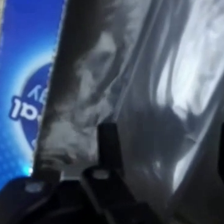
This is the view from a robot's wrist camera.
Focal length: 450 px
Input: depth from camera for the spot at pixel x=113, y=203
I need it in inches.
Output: It's about 4.3 inches away.
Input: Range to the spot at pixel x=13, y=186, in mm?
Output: 118 millimetres, roughly.
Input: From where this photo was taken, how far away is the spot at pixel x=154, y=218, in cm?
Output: Close to 10.0 centimetres.
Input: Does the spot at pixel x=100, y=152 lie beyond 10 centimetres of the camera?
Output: Yes
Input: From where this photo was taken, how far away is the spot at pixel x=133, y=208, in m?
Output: Its depth is about 0.103 metres.
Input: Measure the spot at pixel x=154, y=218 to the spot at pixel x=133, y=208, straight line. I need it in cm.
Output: That's roughly 0.6 centimetres.
